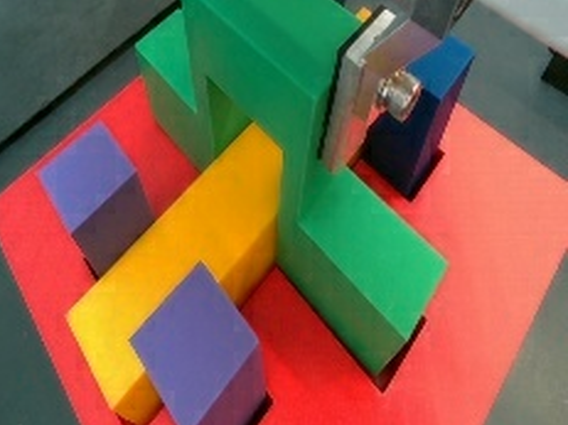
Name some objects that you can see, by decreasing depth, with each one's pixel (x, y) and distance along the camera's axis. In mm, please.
yellow block: [362, 13], 218 mm
blue block: [404, 153], 185 mm
yellow block: [227, 219], 169 mm
purple block: [97, 192], 149 mm

